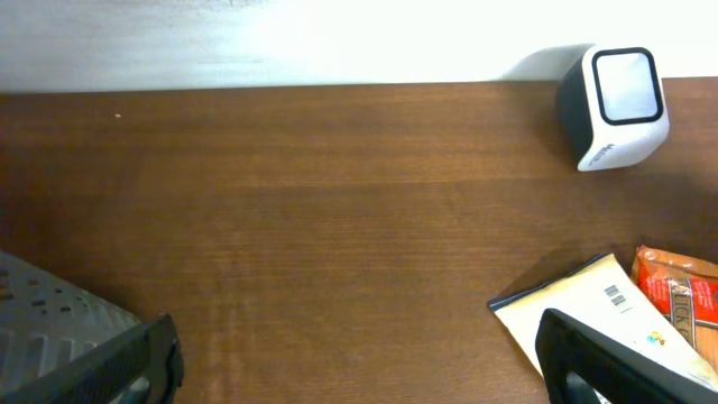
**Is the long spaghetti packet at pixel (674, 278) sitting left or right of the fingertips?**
right

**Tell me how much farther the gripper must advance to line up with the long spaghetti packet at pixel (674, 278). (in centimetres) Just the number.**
22.1

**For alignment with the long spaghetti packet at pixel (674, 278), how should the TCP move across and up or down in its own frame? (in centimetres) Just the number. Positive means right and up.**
31.6, -15.5

